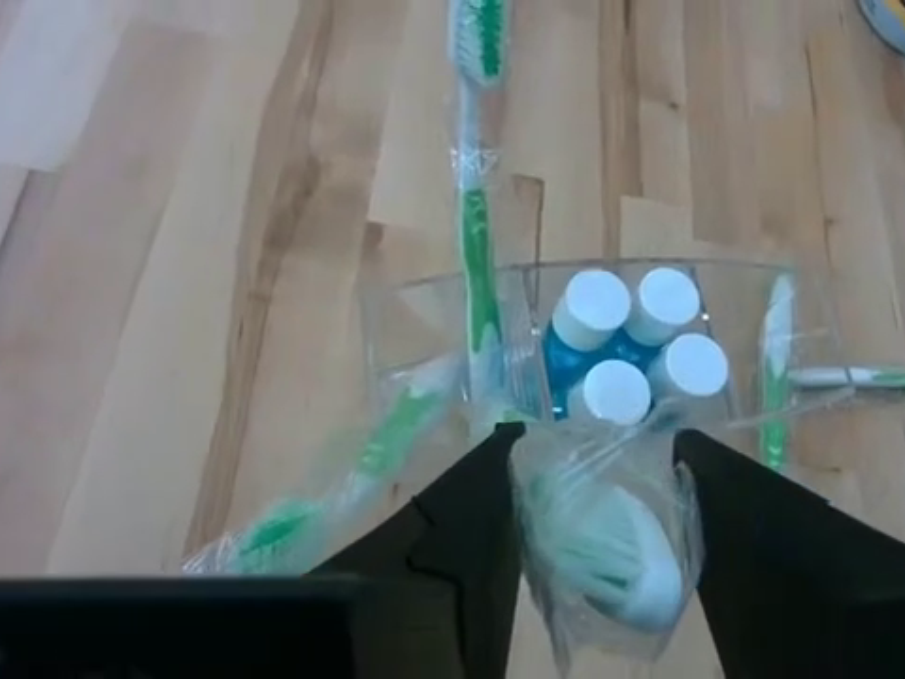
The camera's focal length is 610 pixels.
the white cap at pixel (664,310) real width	2 centimetres
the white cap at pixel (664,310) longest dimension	3 centimetres
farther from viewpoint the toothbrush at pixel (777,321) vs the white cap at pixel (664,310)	the toothbrush
